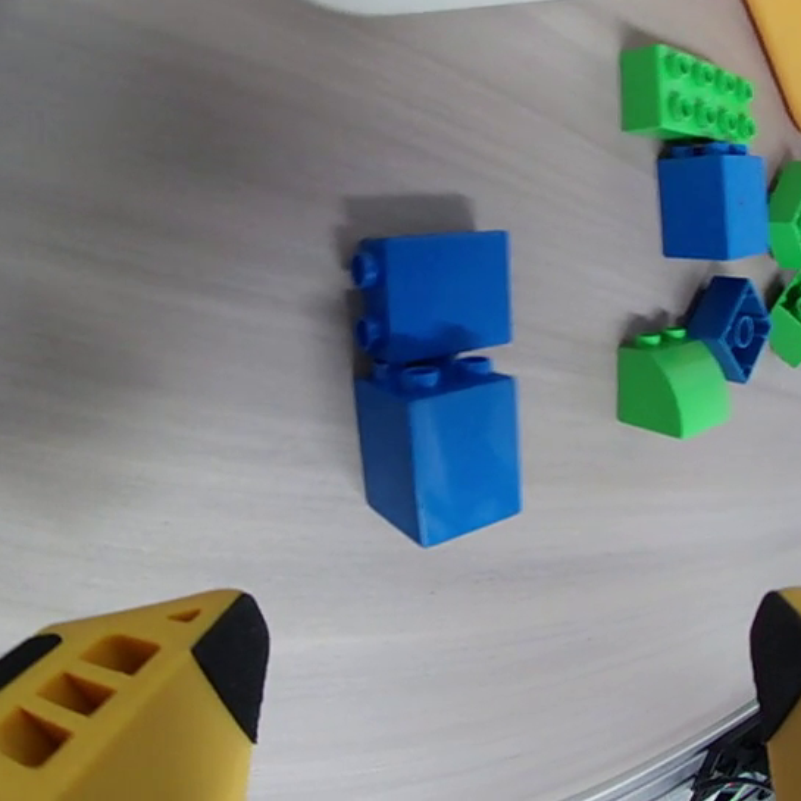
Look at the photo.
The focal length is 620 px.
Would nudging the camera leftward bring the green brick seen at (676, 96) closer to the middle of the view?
No

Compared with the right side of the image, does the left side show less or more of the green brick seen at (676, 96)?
Less

